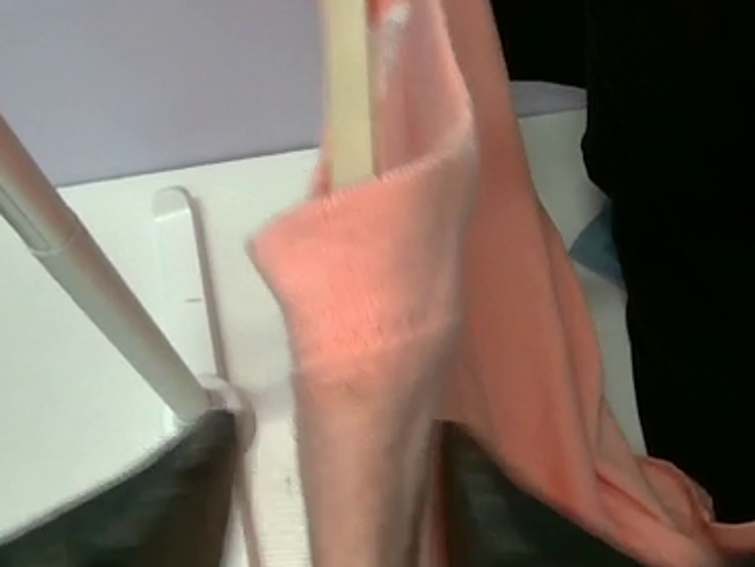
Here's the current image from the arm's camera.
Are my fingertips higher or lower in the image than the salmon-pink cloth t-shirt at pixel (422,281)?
Lower
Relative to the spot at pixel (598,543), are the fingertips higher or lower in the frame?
Higher
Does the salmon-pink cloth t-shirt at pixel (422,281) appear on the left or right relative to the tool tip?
Right
